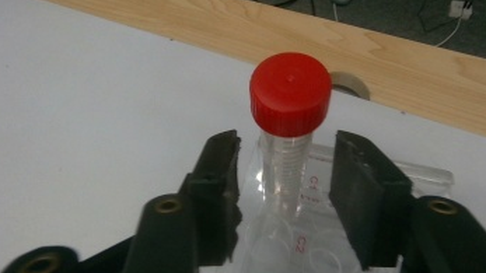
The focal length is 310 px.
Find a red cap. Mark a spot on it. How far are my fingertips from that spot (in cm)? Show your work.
Where the fingertips would meet: at (279, 157), depth: about 11.2 cm
Red cap: at (290, 80), depth: about 7.5 cm
Ahead = object depth - fingertip depth = 7.5 - 11.2 = -3.7 cm
Right of the fingertips: about 0.0 cm
Down from the fingertips: about -2.1 cm
Straight-line distance = sqrt(ahead^2 + right^2 + down^2) = sqrt((-3.7)^2 + 0.0^2 + (-2.1)^2) = 4.3 cm
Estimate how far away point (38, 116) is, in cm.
23.8
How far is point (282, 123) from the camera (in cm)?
7.5
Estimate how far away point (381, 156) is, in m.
0.085
